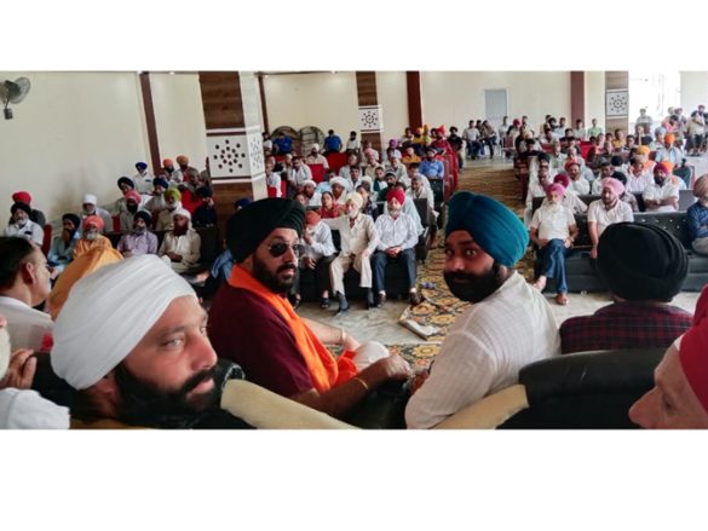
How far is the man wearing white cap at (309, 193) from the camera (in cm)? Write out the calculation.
Endpoints: (310, 179), (310, 207)
True span: about 20.2 cm
Span in the image = 207 - 179 = 28 px
Focal length: about 710 px
Depth = focal length * true span / span in the image = 710 * 20.2 / 28 = 512.2 cm
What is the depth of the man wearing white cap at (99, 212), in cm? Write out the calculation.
Endpoints: (83, 196), (112, 231)
True span: about 22.8 cm
Span in the image = sqrt((112 - 83)^2 + (231 - 196)^2) = 45 px
Depth = focal length * true span / span in the image = 710 * 22.8 / 45 = 359.7 cm
